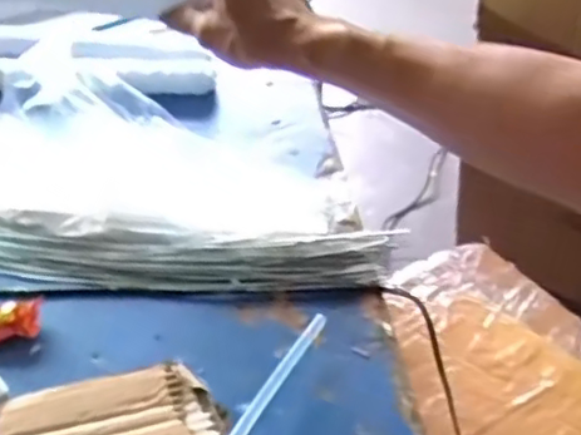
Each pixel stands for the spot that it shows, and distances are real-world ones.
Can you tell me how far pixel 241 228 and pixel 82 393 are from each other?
0.18 metres

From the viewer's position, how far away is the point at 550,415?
666 mm

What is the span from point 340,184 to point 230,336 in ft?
0.53

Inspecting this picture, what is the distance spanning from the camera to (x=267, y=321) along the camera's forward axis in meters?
0.51

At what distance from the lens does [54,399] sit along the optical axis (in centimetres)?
47.5

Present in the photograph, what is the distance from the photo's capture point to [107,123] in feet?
1.85

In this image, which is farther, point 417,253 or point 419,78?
point 417,253

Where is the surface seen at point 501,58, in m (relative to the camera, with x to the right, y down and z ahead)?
(0.113, -0.086, 0.414)

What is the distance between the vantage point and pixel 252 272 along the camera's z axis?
0.54m

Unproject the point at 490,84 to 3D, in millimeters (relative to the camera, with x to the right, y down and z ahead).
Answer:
(107, -72, 414)

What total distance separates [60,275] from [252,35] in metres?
0.23

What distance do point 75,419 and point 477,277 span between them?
1.517 feet

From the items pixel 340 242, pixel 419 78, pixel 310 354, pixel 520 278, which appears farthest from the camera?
pixel 520 278

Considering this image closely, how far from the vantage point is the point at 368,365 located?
48.3cm

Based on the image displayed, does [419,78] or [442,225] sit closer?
[419,78]

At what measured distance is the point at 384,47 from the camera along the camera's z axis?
0.44m

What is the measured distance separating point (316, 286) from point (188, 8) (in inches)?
8.27

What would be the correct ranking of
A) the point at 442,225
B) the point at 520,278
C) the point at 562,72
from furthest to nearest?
the point at 442,225 > the point at 520,278 > the point at 562,72

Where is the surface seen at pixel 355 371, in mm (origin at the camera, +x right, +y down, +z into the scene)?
(41, 96, 480)

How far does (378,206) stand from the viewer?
5.032 ft

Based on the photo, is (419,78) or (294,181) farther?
(294,181)

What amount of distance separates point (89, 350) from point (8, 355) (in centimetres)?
5.5

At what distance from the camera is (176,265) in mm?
550
